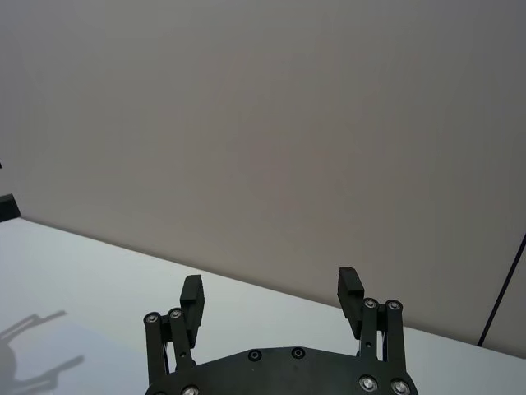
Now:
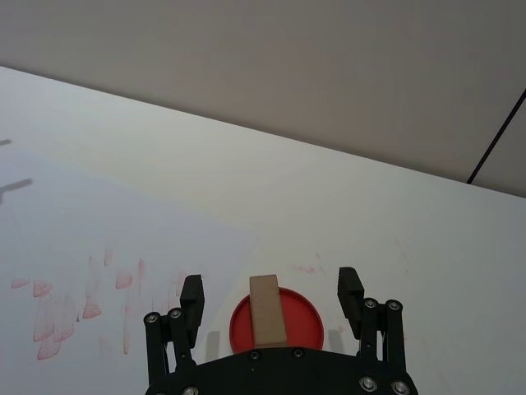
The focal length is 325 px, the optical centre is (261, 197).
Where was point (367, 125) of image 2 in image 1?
[378, 291]
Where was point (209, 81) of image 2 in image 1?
[237, 249]
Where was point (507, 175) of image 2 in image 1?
[514, 341]
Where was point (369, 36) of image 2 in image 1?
[372, 227]
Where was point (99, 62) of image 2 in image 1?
[141, 230]
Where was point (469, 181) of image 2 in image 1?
[479, 343]
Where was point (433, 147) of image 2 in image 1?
[440, 312]
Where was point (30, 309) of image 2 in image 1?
out of view
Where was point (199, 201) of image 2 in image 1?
hidden
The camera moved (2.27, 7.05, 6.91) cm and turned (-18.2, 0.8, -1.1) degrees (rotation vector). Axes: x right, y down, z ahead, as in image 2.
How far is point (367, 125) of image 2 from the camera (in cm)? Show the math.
Match in image 1: (378, 291)
Lens distortion: small
Without the rotation = (378, 291) rotated by (18.2, -0.8, 1.1) degrees = (368, 187)
Parallax in y = 187 - 125 = 62 px
Pixels from centre = 187 - 197 = -10 px
Depth = (focal length * move down - pixels from centre * move ahead) / parallax = (325 * 7.05 - (-10) * 6.91) / 62 = (2291.25 - (-69.1)) / 62 = 2360.35 / 62 = 38.1 cm
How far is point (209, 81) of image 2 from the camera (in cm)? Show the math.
Match in image 1: (237, 249)
Lens distortion: small
Without the rotation = (237, 249) rotated by (18.2, -0.8, 1.1) degrees = (232, 144)
Parallax in y = 144 - 81 = 63 px
Pixels from centre = 144 - 197 = -53 px
Depth = (focal length * move down - pixels from centre * move ahead) / parallax = (325 * 7.05 - (-53) * 6.91) / 63 = (2291.25 - (-366.23)) / 63 = 2657.48 / 63 = 42.2 cm
